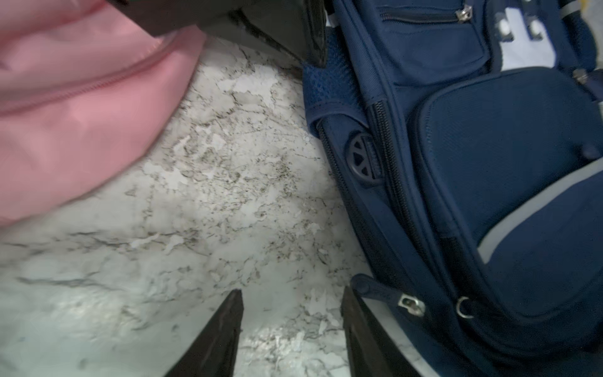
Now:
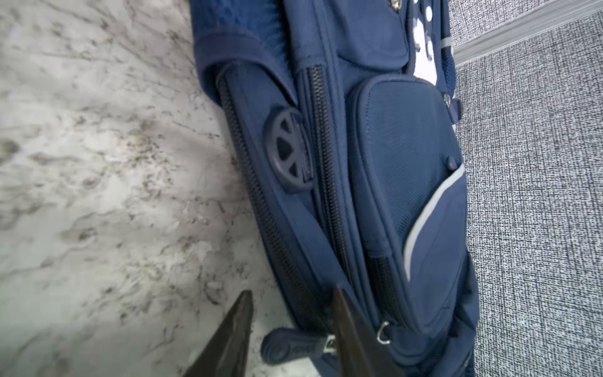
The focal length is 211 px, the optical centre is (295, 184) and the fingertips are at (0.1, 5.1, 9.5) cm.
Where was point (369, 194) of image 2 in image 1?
[433, 186]
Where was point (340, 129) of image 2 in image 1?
[402, 140]
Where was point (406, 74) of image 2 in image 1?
[489, 72]
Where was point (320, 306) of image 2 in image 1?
[395, 269]
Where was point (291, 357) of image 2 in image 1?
[371, 295]
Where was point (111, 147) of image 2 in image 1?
[269, 171]
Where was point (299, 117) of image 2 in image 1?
[369, 137]
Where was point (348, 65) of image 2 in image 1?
[411, 89]
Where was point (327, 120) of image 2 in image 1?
[390, 135]
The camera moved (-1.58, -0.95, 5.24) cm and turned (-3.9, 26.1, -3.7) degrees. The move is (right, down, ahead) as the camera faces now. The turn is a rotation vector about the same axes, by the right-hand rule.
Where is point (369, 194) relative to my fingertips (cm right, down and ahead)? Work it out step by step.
Same point in image 1: (433, 186)
Lens distortion: small
Without the rotation = (433, 186) rotated by (3.9, -26.1, 3.7) degrees = (321, 177)
Shift in x = 321 - 369 = -48 px
Pixels from centre = 321 - 295 = 26 px
Depth = (focal length × move right - pixels from centre × move ahead) / shift = (211 × (-1.58) - 26 × 5.24) / (-48) = (-333.38 - 136.24) / (-48) = -469.62 / (-48) = 9.8 cm
Right of the camera = (x - centre x) × depth / focal length = (369 - 295) × 9.8 / 211 = 3.4 cm
Down from the camera = (y - centre y) × depth / focal length = (194 - 184) × 9.8 / 211 = 0.5 cm
From the fingertips = (right, down, depth) - fingertips = (3.4, 0.5, 9.8) - (0.1, 5.1, 9.5) = (3.3, -4.6, 0.3) cm
Between the fingers? no
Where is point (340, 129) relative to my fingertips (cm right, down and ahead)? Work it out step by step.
Same point in image 1: (402, 140)
Lens distortion: small
Without the rotation = (402, 140) rotated by (3.9, -26.1, 3.7) degrees = (301, 134)
Shift in x = 301 - 340 = -39 px
Pixels from centre = 301 - 295 = 6 px
Depth = (focal length × move right - pixels from centre × move ahead) / shift = (211 × (-1.58) - 6 × 5.24) / (-39) = (-333.38 - 31.44) / (-39) = -364.82 / (-39) = 9.4 cm
Right of the camera = (x - centre x) × depth / focal length = (340 - 295) × 9.4 / 211 = 2.0 cm
Down from the camera = (y - centre y) × depth / focal length = (129 - 184) × 9.4 / 211 = -2.5 cm
From the fingertips = (right, down, depth) - fingertips = (2.0, -2.5, 9.4) - (0.1, 5.1, 9.5) = (1.9, -7.6, -0.1) cm
Between the fingers? no
